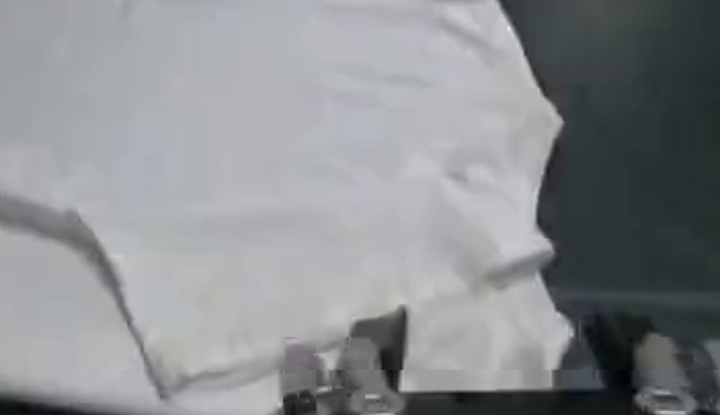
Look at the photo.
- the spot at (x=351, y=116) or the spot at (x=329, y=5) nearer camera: the spot at (x=351, y=116)
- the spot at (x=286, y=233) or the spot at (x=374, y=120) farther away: the spot at (x=374, y=120)
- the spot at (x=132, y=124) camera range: 40 centimetres
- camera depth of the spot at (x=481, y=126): 39 centimetres
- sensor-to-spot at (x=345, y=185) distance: 36 centimetres
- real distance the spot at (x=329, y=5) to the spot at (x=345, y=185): 20 centimetres
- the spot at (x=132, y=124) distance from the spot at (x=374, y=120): 14 centimetres
